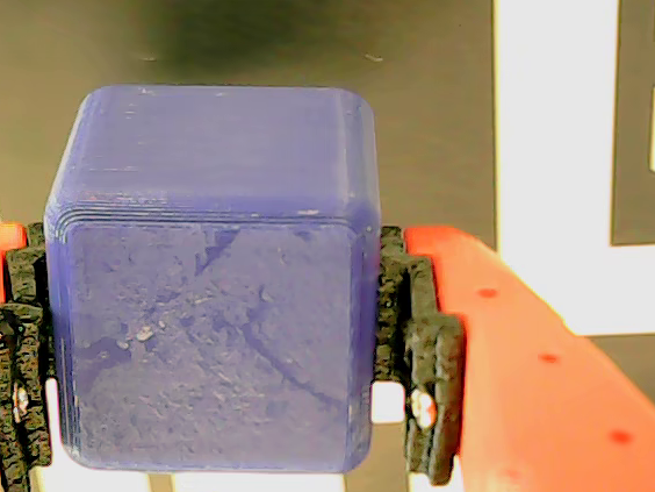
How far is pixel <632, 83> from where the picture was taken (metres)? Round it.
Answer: 0.06
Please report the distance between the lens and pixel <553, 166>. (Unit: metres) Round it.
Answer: 0.07
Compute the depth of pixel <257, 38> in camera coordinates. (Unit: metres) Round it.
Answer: 0.06
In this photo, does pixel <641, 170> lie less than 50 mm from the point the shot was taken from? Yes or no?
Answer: No
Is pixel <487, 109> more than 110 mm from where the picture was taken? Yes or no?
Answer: No
